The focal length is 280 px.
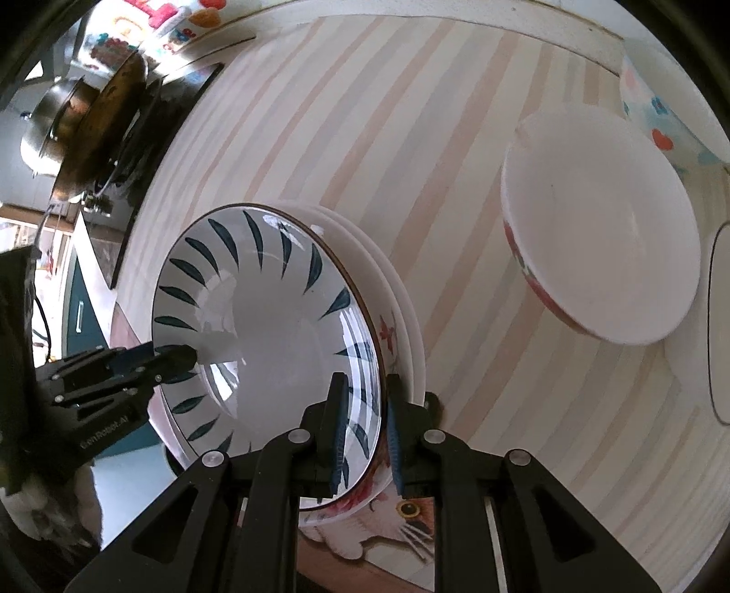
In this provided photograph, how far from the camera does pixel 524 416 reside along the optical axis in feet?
0.446

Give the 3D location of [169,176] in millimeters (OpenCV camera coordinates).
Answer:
(-244, -166, 266)

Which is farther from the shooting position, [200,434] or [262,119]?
[262,119]

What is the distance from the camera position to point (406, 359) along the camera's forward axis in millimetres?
124

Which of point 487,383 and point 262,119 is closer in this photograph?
point 487,383

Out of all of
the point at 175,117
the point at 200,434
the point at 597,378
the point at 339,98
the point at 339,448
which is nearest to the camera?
the point at 339,448

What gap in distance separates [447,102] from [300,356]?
7.72 inches

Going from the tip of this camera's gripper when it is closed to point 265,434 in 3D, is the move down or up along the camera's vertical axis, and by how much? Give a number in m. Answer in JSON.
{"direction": "down", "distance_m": 0.036}

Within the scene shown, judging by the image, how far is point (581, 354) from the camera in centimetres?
12.6

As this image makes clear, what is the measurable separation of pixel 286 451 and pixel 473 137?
0.636 ft

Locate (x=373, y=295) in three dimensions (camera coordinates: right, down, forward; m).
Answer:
(0.004, -0.006, 0.127)

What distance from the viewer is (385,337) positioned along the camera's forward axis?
12.3cm

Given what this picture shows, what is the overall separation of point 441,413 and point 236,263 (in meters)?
0.156

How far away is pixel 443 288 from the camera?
156 millimetres

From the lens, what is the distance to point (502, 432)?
140 millimetres

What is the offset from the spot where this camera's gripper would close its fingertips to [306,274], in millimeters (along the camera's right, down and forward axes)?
(-33, -55, 24)

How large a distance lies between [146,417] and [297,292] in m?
0.108

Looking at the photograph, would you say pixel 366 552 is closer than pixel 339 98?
Yes

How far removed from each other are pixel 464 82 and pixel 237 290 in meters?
0.221

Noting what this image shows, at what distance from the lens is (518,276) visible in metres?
0.141

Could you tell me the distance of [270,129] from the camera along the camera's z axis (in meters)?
0.208

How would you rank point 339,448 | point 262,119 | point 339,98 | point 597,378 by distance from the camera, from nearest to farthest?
1. point 339,448
2. point 597,378
3. point 339,98
4. point 262,119

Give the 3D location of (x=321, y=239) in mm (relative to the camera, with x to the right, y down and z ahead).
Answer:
(-20, -32, 128)

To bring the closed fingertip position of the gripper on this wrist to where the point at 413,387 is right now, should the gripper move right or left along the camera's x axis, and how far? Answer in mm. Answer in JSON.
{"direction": "right", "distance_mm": 21}

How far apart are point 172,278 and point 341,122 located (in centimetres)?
17.1

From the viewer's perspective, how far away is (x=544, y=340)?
5.30 inches

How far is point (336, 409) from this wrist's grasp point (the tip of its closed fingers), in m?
0.037
